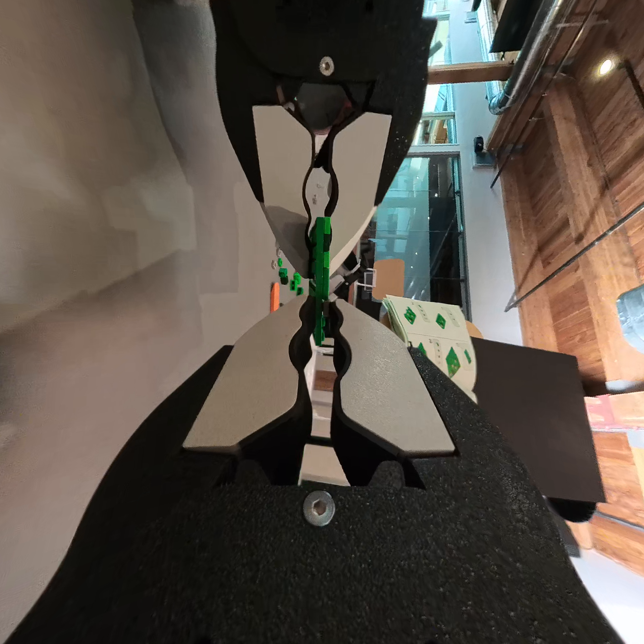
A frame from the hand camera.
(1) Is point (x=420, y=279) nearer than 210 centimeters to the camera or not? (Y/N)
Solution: N
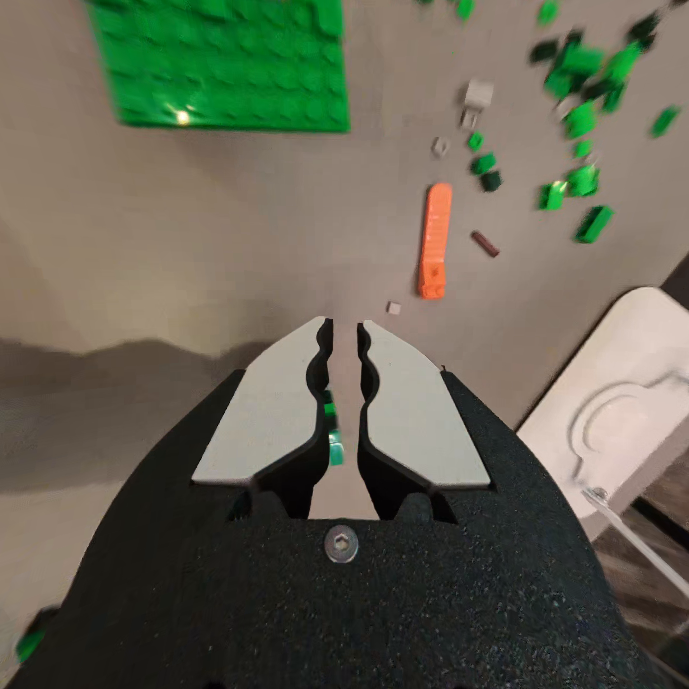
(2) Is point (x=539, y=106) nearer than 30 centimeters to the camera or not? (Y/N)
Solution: Y
